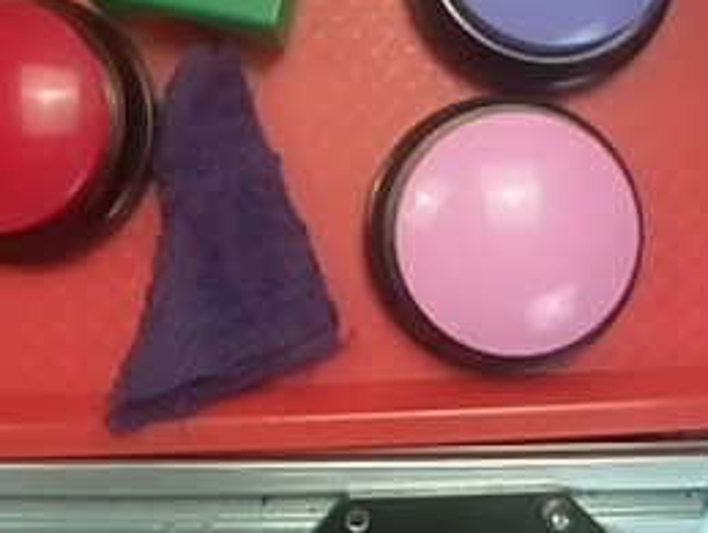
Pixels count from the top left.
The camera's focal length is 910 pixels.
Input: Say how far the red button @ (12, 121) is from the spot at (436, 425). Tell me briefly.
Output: I'd say 15.5 cm.
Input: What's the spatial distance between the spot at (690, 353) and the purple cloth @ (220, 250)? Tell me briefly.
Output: Just about 15.3 cm.
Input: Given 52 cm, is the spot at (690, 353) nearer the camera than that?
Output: yep
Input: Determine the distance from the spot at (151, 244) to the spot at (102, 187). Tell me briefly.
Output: I'd say 2.9 cm.
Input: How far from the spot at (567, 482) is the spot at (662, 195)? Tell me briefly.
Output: Just about 9.6 cm.
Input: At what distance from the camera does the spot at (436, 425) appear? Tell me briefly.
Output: Somewhere near 28.0 cm.
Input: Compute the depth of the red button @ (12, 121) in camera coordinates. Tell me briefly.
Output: The camera is 25.8 cm from the red button @ (12, 121).
